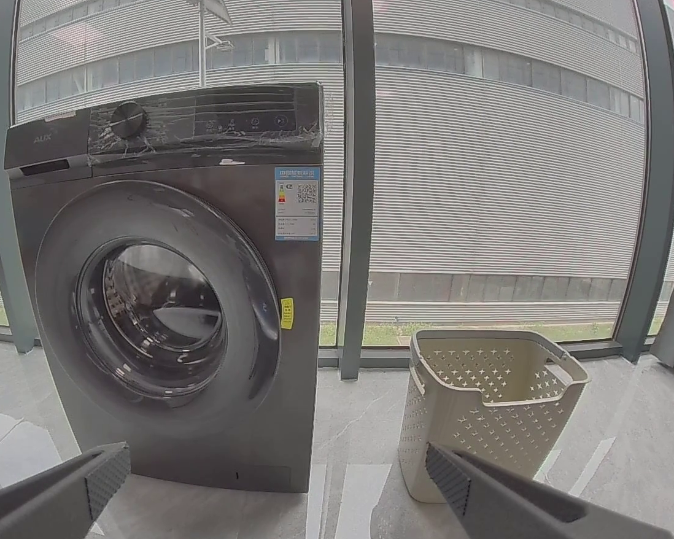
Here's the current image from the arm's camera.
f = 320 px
depth of the spot at pixel column 361, row 301
A rough figure will do. Tell me briefly.
Around 109 centimeters.
Estimate how far from the lens the spot at pixel column 522, row 231 is. A rough figure will do. Tell me briefly.
The spot at pixel column 522, row 231 sits about 120 centimeters away.
Which has the larger depth value, the spot at pixel column 446, row 417 or the spot at pixel column 52, row 140? Tell me briefly.
The spot at pixel column 446, row 417 is the farther one.
